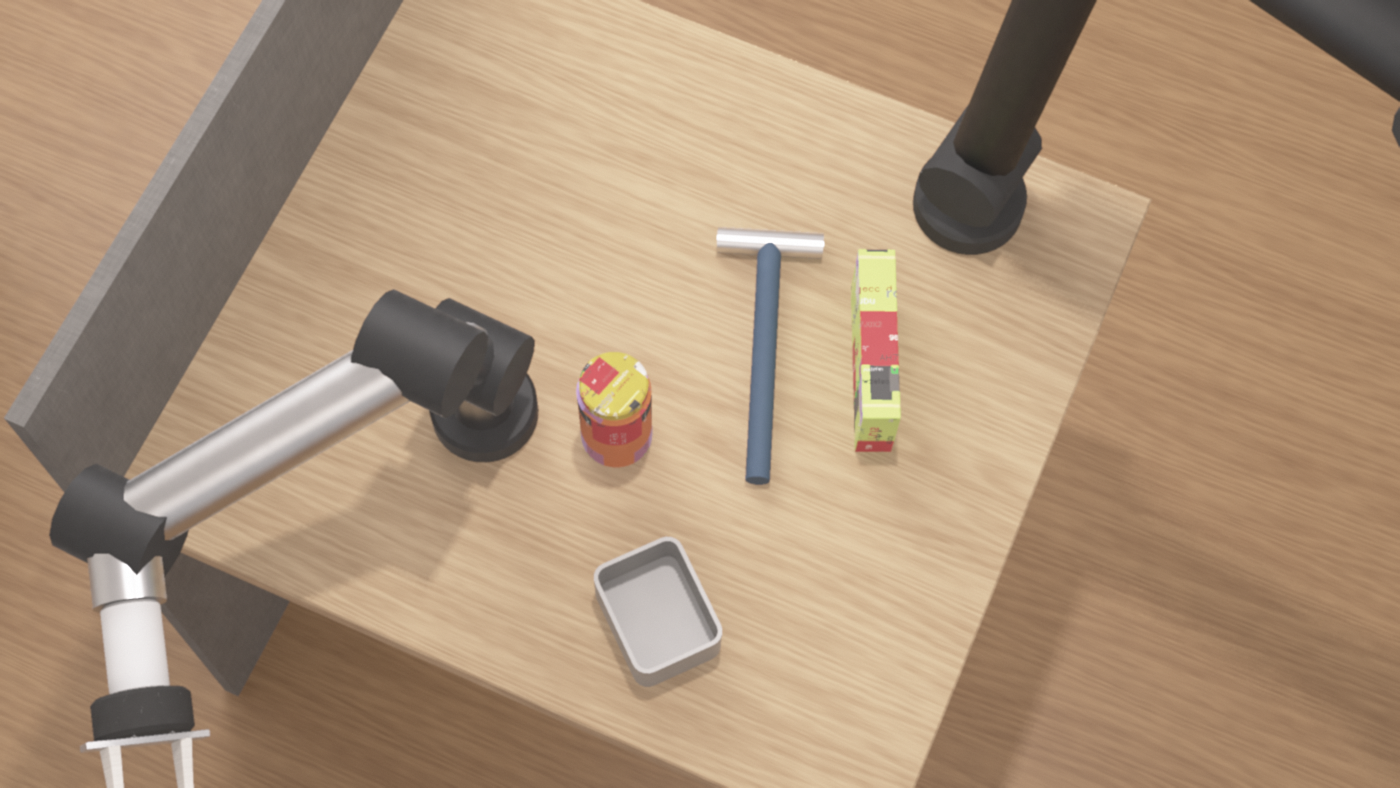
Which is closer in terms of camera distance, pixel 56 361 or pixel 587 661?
pixel 56 361

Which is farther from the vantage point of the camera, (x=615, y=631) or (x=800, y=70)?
(x=800, y=70)

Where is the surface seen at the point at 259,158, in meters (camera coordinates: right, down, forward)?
(-0.440, -0.235, 2.046)

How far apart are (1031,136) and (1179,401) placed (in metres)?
0.915

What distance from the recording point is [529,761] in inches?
104.61

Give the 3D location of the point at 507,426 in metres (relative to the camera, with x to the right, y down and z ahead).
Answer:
(-0.190, 0.032, 2.028)

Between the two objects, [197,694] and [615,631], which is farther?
[197,694]

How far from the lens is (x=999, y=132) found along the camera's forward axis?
1.945 metres

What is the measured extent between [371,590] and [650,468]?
30.0 cm

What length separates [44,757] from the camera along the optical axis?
264.9 centimetres

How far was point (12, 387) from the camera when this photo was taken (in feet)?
9.329

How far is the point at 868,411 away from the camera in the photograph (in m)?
1.977

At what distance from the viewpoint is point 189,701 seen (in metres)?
1.762

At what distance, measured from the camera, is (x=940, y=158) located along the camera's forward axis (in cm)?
204.2

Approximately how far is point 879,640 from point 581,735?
0.786m

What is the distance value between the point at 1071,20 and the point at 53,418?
962mm

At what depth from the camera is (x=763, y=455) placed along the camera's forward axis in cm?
203.1
